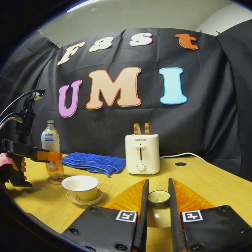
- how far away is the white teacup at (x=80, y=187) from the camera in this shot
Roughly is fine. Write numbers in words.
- twenty-three centimetres
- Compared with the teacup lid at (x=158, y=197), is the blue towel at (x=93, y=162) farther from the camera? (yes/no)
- yes
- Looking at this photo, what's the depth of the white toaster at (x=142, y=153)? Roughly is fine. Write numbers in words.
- forty-one centimetres
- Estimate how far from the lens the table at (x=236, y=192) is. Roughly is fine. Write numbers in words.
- fifteen centimetres
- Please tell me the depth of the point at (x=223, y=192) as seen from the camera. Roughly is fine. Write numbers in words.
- seventeen centimetres
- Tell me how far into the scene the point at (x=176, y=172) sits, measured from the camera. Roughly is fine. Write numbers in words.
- forty-one centimetres
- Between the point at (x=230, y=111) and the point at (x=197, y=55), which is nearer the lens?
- the point at (x=230, y=111)
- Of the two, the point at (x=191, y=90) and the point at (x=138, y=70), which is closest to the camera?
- the point at (x=191, y=90)
